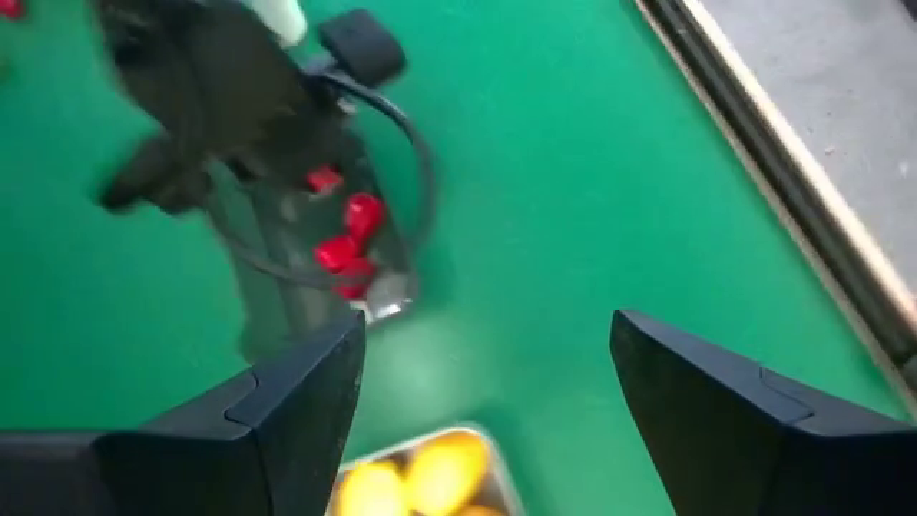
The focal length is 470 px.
Please report the distance between the fingertips and the yellow lemon at [447, 467]. I need it in inches. Roughly is fine.
10
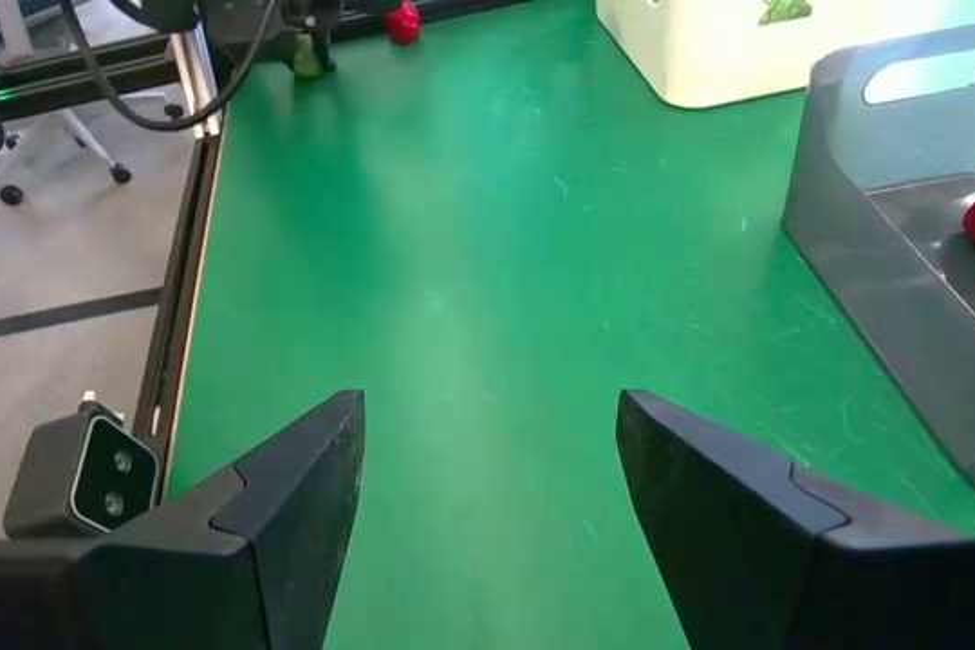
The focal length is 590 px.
Please report the distance between the fingertips and the grey basket at [896, 159]. I need it in inches. Roughly is fine.
12
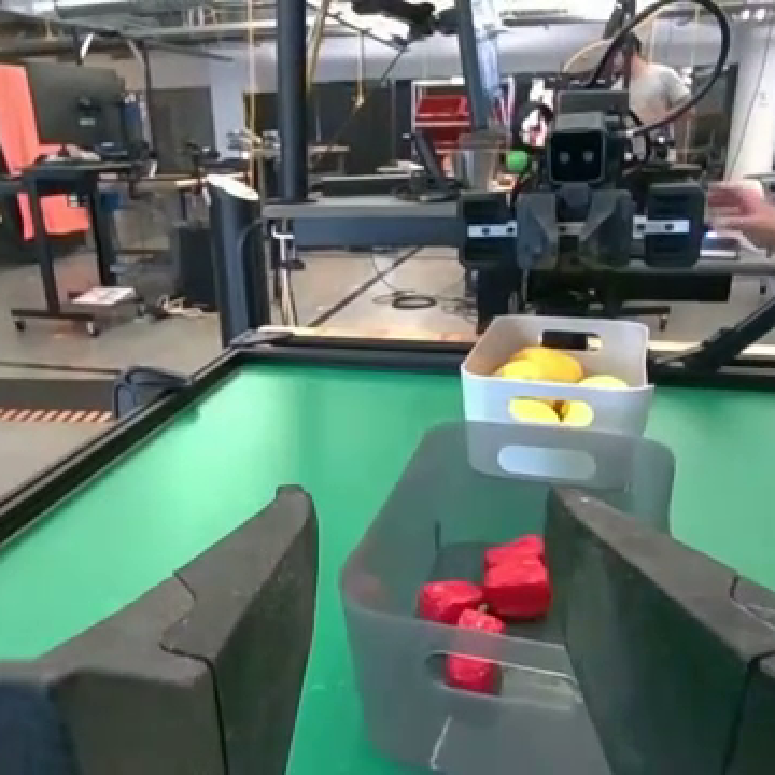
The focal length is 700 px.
Please report the distance between the fingertips and the red pepper at [446, 595]. I need it in inches. Roughly is fine.
10
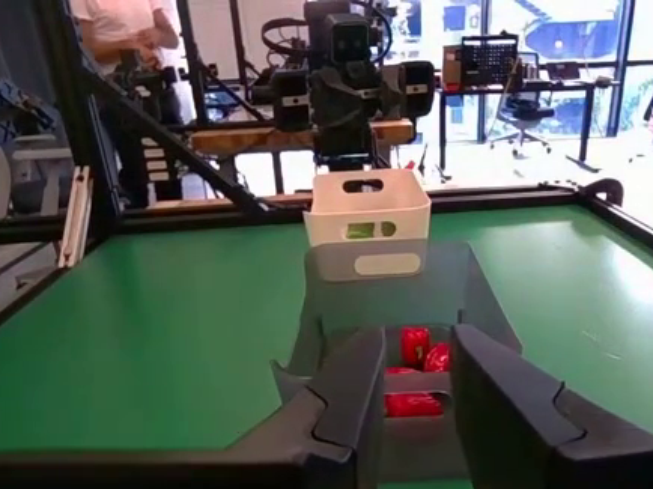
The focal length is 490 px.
Please report the distance between the fingertips and the grey basket at [438, 298]. I need it in inches. Roughly is fine.
13
